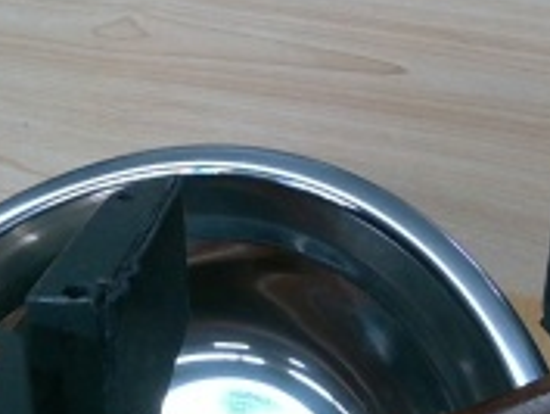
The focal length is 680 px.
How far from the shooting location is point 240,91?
217 mm

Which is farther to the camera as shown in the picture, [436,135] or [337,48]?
[337,48]

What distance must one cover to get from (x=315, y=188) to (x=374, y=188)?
0.038 feet

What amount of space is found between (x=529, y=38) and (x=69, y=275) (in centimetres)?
18.0

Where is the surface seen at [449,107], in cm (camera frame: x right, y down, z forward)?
(5.3, -3.0, 20.0)

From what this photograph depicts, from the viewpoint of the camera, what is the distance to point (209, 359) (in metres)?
0.163

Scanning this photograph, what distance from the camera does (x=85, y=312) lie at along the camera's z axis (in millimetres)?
70

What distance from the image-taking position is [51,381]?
7.2 cm

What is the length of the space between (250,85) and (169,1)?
55 millimetres

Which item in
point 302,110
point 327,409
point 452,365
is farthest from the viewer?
point 302,110

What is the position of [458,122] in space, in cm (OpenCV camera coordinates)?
(5.4, -2.5, 19.7)

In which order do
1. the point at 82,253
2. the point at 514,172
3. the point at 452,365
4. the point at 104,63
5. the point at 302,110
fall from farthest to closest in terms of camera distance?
the point at 104,63
the point at 302,110
the point at 514,172
the point at 452,365
the point at 82,253

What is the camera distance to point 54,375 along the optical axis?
0.236 ft

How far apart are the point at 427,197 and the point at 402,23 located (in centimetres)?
6.9

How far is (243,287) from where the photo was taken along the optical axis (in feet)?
0.501

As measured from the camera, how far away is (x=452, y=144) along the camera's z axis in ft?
0.632

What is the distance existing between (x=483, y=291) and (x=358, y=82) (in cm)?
11.1

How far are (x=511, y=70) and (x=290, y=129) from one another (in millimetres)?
71

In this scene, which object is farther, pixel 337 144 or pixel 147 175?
pixel 337 144

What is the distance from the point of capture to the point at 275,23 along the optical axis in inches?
9.11

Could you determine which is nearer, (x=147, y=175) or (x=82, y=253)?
(x=82, y=253)

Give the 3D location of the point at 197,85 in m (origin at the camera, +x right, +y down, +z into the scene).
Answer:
(-0.025, -0.040, 0.221)

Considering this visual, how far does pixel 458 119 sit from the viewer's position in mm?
197
